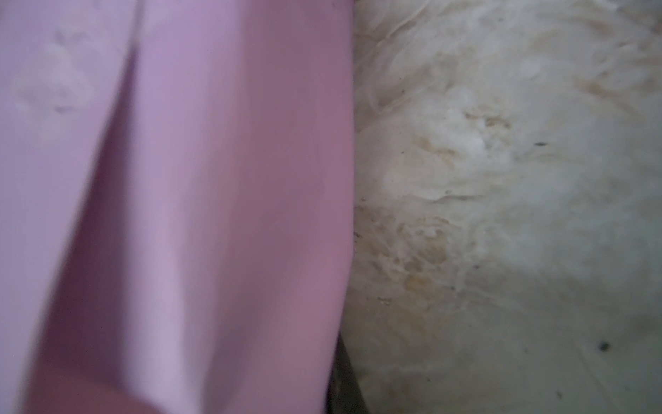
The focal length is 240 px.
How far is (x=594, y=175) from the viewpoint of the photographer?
81mm

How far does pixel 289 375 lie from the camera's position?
0.057 metres

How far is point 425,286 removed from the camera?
9.1cm

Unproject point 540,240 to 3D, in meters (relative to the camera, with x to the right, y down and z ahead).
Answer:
(0.071, 0.011, 0.082)

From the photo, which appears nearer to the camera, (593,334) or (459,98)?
(593,334)

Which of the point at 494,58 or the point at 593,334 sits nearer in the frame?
the point at 593,334

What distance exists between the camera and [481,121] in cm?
9.3

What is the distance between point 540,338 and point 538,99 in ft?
0.256

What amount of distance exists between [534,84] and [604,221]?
50mm

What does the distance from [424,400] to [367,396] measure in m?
0.021

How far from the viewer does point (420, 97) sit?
10.1 centimetres

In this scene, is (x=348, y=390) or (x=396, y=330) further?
(x=396, y=330)

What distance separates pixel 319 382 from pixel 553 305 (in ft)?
0.257

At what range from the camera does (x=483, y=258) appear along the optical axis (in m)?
0.086

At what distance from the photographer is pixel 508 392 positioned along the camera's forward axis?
7.9 cm

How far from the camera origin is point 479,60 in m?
0.096

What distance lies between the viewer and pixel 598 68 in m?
0.084

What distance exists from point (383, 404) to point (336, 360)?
3.3cm

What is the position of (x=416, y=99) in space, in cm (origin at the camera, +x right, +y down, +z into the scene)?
(3.6, -4.3, 10.2)

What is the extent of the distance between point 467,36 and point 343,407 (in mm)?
132

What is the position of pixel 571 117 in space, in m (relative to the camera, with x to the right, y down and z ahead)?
(0.084, -0.029, 0.085)
